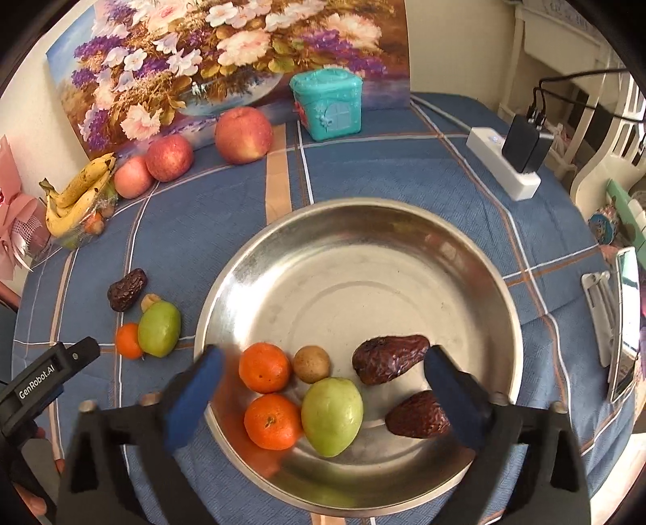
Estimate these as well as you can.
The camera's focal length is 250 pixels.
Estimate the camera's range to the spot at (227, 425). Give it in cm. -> roughly 13.6 cm
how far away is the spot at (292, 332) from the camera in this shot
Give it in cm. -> roughly 19.0 cm
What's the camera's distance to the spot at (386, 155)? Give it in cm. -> roughly 26.1 cm
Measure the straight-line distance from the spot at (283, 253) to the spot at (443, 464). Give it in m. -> roughly 0.203 m
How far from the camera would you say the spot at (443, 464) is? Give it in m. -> roughly 0.114 m
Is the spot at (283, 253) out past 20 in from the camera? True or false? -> false
